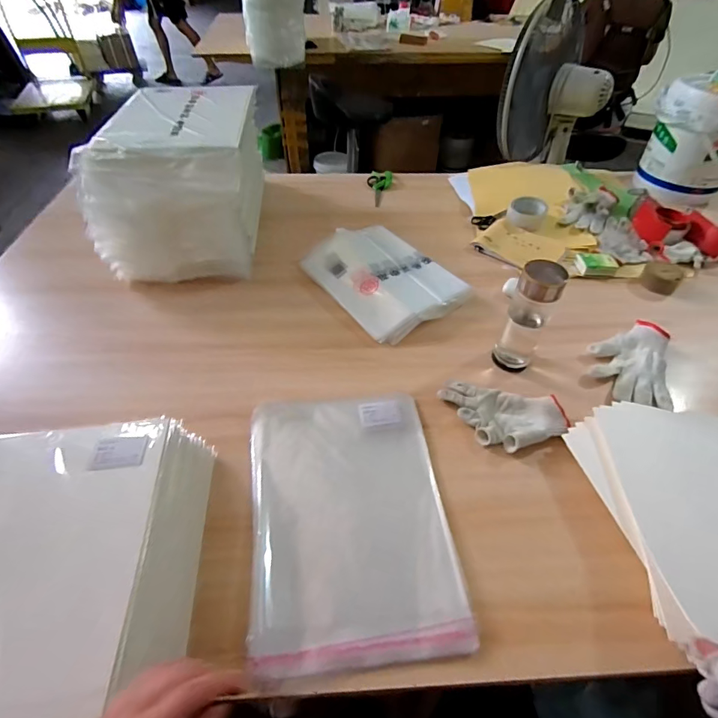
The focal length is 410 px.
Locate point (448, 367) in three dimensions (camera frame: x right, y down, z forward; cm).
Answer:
(15.8, 1.4, 71.5)

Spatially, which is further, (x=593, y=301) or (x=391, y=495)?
(x=593, y=301)

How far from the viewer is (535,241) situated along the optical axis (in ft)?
3.132

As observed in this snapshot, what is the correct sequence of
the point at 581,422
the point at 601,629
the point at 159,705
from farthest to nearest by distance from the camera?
1. the point at 581,422
2. the point at 601,629
3. the point at 159,705

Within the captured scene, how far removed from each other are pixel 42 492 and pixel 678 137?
4.809ft

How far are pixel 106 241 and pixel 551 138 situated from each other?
128.3 cm

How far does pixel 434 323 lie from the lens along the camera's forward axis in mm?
770

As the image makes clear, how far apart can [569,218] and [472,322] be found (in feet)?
1.493

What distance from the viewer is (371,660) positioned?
43.4 centimetres

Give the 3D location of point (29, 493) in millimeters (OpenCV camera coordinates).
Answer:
(-359, 146, 442)

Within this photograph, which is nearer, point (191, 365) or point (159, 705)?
point (159, 705)

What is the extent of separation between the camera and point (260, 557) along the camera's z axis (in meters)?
0.490

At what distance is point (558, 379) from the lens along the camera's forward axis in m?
0.702

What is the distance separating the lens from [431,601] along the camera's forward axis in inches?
18.12

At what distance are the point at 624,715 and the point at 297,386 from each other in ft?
2.909

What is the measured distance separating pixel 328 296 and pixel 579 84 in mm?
963

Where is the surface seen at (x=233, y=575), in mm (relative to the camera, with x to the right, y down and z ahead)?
(-151, 261, 491)

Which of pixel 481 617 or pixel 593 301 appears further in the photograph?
pixel 593 301

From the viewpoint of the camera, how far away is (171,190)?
28.78 inches

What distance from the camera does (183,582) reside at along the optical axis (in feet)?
1.464

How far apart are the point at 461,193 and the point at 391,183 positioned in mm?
201

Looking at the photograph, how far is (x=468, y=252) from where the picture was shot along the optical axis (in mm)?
952

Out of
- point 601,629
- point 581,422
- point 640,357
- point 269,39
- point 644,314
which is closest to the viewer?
point 601,629
